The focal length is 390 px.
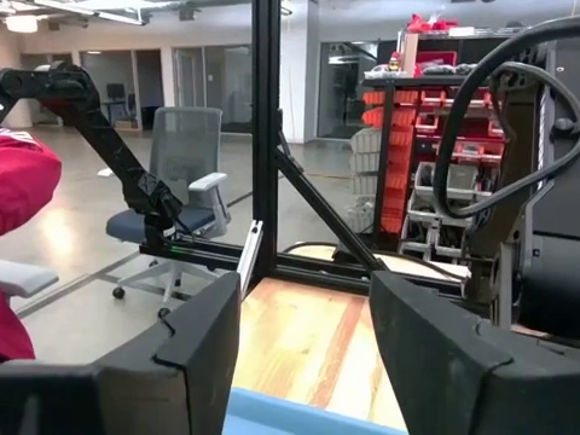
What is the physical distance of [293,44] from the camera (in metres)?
5.30

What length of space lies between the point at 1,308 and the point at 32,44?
5.82m

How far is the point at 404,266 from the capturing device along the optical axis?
0.75 meters

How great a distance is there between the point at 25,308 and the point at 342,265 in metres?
2.07

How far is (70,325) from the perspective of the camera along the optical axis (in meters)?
1.91

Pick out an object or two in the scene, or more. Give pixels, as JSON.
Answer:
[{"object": "grey office chair", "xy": [180, 181]}]

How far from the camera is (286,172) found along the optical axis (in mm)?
649

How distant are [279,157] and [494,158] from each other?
178.8cm

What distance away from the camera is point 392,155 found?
2530 mm

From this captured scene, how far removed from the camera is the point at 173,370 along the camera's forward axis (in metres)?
0.06

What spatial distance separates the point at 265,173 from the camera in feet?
2.15

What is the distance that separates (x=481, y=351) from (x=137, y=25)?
19.951ft

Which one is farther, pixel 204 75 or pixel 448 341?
pixel 204 75

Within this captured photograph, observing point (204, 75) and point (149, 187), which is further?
point (204, 75)

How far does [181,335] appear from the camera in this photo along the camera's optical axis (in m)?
0.07

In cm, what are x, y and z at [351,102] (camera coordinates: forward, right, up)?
(539.8, 82.1, 157.3)

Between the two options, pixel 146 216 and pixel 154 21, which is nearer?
pixel 146 216

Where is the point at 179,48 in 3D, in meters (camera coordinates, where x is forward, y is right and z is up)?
(5.226, -1.510, 2.292)
